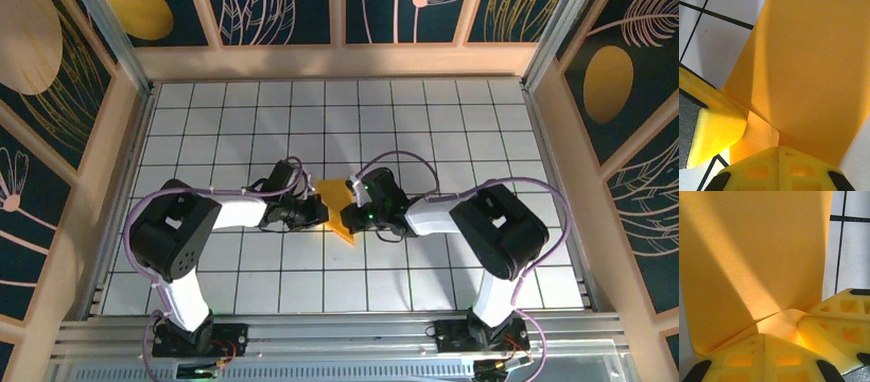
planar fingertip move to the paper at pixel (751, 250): 0.5 cm left and 5.0 cm up
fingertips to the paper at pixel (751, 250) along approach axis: 0.7 cm
